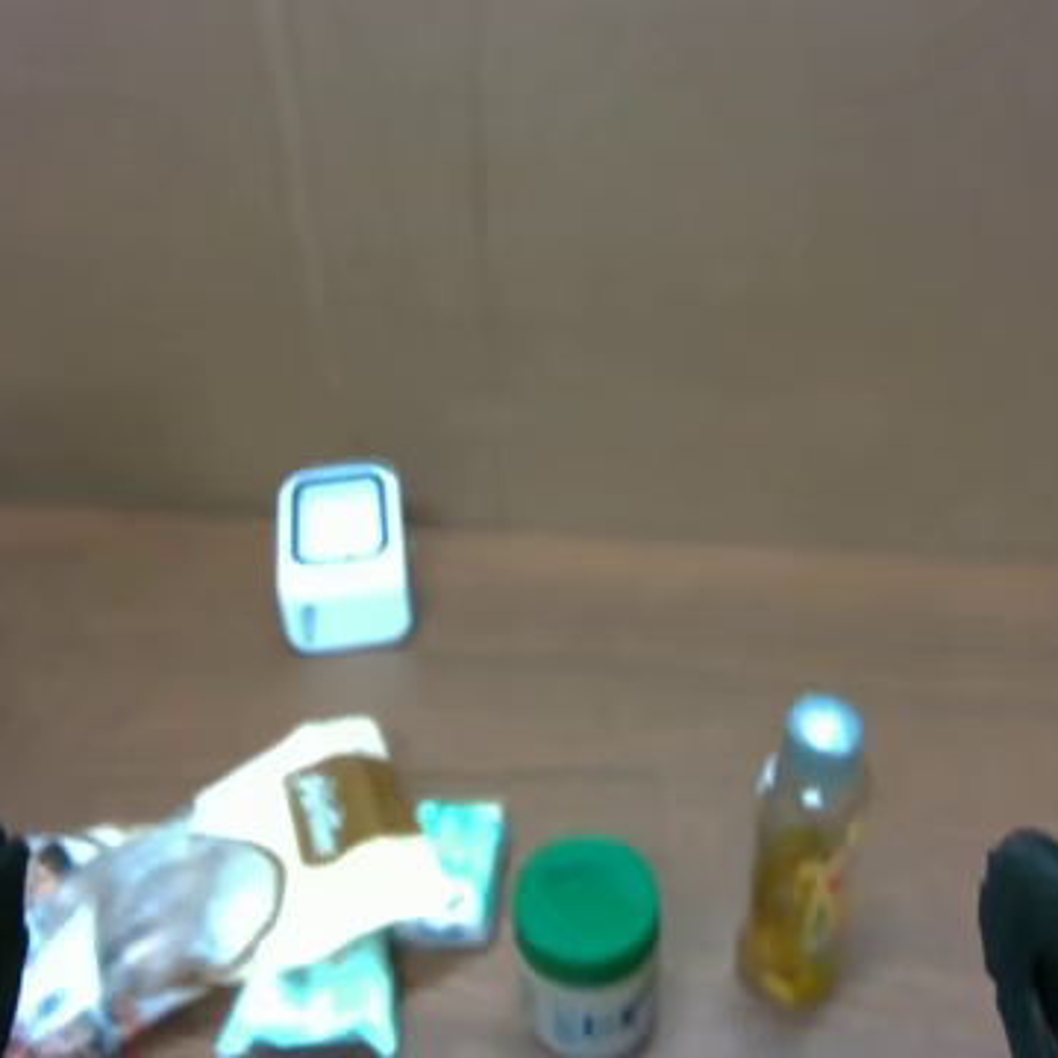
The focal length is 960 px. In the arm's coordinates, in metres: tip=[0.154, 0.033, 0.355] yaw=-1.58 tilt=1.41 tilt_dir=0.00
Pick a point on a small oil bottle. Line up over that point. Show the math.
Small oil bottle: pixel (818, 789)
Going straight down, the gripper lands: below the image
Error right in the image: about 0.107 m
Error up in the image: about 0.207 m
Image right, in the arm's axes = (cos(yaw), sin(yaw)) = (cos(-1.58), sin(-1.58)) = (-0.009, -1.000)
Image up, in the arm's axes = (-sin(yaw), cos(yaw)) = (1.000, -0.009)
Move = error right * image right + error up * image up = 0.107 * (-0.009, -1.000) + 0.207 * (1.000, -0.009) = (0.206, -0.109) m
Goal = tip + move = (0.154, 0.033) + (0.206, -0.109) = (0.360, -0.076) m
Distance to move = sqrt(0.206^2 + (-0.109)^2) = 0.233 m
Already lined up (within 0.02 m)? 0.233 >= 0.02, so no
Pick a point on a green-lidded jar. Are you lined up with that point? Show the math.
Green-lidded jar: pixel (583, 883)
Going straight down, the gripper lands: below the image
Error right in the image: about 0.009 m
Error up in the image: about 0.200 m
Image right, in the arm's axes = (cos(yaw), sin(yaw)) = (cos(-1.58), sin(-1.58)) = (-0.009, -1.000)
Image up, in the arm's axes = (-sin(yaw), cos(yaw)) = (1.000, -0.009)
Move = error right * image right + error up * image up = 0.009 * (-0.009, -1.000) + 0.200 * (1.000, -0.009) = (0.200, -0.011) m
Goal = tip + move = (0.154, 0.033) + (0.200, -0.011) = (0.354, 0.022) m
Distance to move = sqrt(0.200^2 + (-0.011)^2) = 0.200 m
Lined up (within 0.02 m)? 0.200 >= 0.02, so no
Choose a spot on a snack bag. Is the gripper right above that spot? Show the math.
Snack bag: pixel (310, 803)
Going straight down, the gripper lands: below the image
Error right in the image: about -0.133 m
Error up in the image: about 0.276 m
Image right, in the arm's axes = (cos(yaw), sin(yaw)) = (cos(-1.58), sin(-1.58)) = (-0.009, -1.000)
Image up, in the arm's axes = (-sin(yaw), cos(yaw)) = (1.000, -0.009)
Move = error right * image right + error up * image up = -0.133 * (-0.009, -1.000) + 0.276 * (1.000, -0.009) = (0.277, 0.131) m
Goal = tip + move = (0.154, 0.033) + (0.277, 0.131) = (0.431, 0.164) m
Distance to move = sqrt(0.277^2 + 0.131^2) = 0.306 m
Lined up (within 0.02 m)? 0.306 >= 0.02, so no
